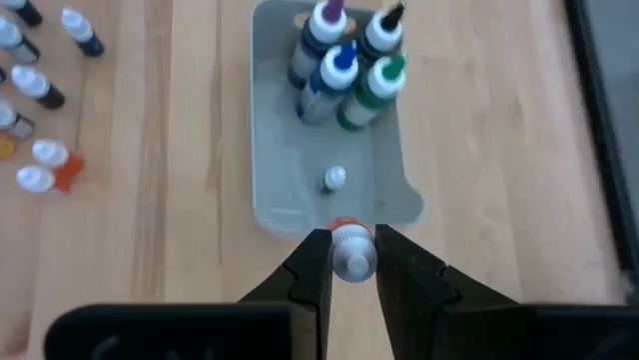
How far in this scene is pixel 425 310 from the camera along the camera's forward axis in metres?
0.06

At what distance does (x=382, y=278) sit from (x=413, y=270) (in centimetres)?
2.1

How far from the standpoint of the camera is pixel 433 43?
404 mm

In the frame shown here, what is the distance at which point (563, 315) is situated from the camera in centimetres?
3.5

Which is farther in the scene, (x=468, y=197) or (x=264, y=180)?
(x=468, y=197)

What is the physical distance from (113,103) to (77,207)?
0.10 metres

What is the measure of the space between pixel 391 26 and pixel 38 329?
361 millimetres

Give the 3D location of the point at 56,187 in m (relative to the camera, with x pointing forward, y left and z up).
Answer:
(0.254, 0.210, -0.004)

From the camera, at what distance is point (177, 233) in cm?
28.6

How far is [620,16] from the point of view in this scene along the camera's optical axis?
510mm

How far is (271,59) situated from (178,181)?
5.99 inches

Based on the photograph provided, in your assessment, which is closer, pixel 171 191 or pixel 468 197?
pixel 171 191

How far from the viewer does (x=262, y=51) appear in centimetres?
31.0

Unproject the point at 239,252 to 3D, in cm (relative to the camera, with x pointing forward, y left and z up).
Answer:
(29.7, 7.5, -6.4)

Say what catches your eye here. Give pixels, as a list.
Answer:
- clear tray (275, 150)
- orange-red collar (345, 221)

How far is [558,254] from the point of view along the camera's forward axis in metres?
0.40

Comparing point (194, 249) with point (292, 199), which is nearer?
point (194, 249)

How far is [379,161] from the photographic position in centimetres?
33.5
